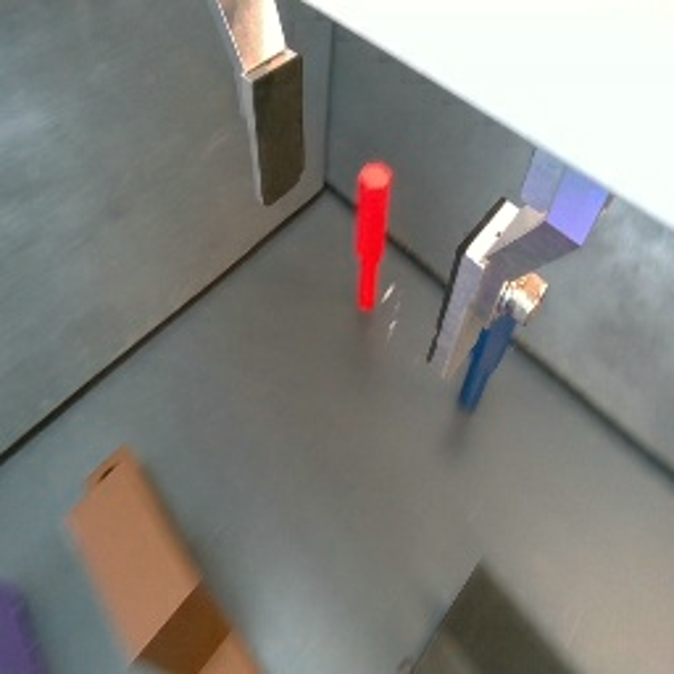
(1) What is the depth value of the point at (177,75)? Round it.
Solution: About 35 centimeters from the camera.
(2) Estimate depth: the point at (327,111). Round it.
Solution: Somewhere near 43 centimeters.
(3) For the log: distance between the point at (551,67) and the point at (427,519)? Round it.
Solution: They're about 25 centimeters apart.
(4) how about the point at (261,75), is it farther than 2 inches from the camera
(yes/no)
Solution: yes
